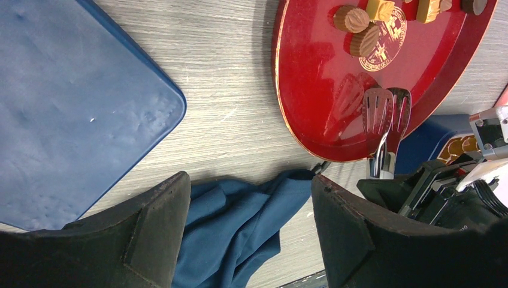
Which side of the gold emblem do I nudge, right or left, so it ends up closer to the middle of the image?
right
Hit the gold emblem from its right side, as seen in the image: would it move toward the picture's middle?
yes
